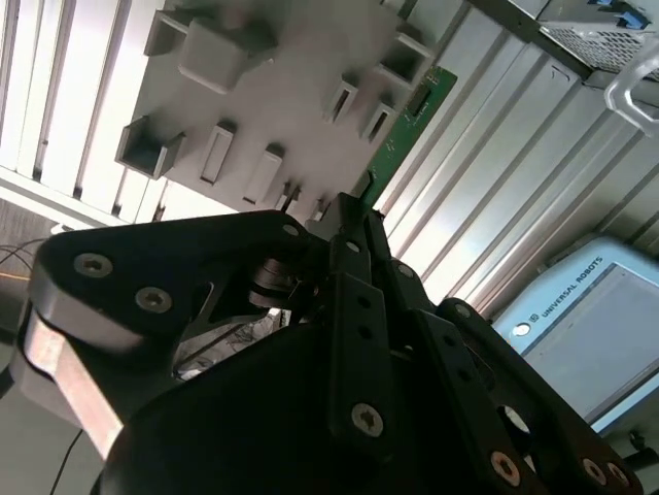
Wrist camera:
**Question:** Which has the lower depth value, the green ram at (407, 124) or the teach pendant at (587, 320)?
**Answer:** The green ram is in front.

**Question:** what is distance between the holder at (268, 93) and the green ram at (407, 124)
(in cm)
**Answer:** Roughly 21.9 centimeters.

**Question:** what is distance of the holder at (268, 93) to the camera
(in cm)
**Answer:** The holder at (268, 93) sits about 34.6 centimeters away.

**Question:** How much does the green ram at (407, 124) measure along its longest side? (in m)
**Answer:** My estimate is 0.057 meters.

